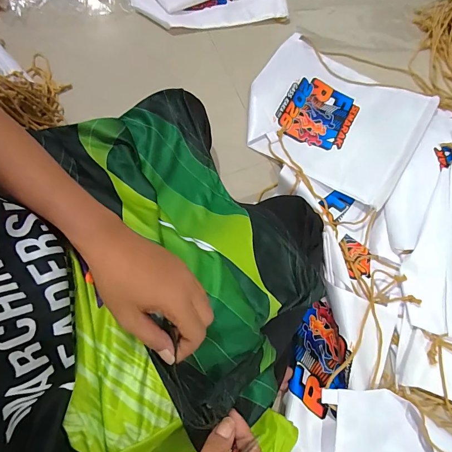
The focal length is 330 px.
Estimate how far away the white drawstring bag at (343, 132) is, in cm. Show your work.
Opposite edges: (251, 83), (410, 158)
Physical span ≈ 39.5 cm
Span in pixels = √((410 − 251)² + (158 − 83)²) = 176 px
Depth = focal length × physical span ÷ span in pixels = 330 × 39.5 ÷ 176 = 74.1 cm
